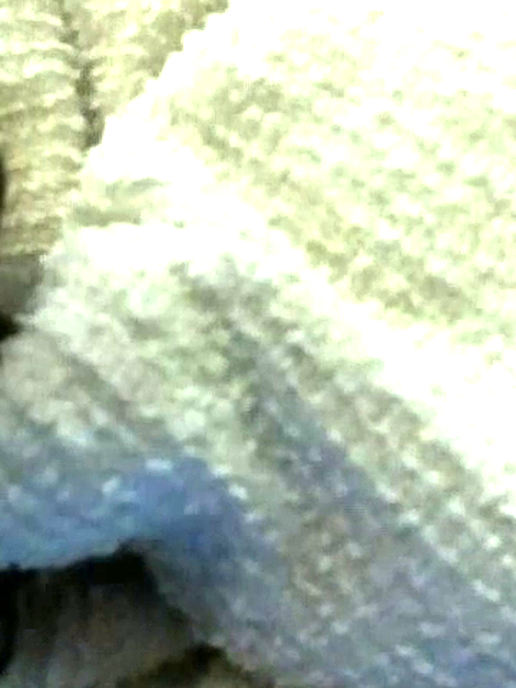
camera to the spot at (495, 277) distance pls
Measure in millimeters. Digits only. 120
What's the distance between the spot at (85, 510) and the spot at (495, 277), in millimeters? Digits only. 53
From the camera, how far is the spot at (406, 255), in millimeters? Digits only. 122
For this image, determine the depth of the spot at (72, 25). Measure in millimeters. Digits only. 137
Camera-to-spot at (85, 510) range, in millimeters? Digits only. 119
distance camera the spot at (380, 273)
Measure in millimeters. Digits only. 123
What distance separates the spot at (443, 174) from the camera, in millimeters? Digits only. 121
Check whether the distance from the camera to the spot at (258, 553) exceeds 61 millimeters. yes
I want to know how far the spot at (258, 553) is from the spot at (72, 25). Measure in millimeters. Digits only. 73
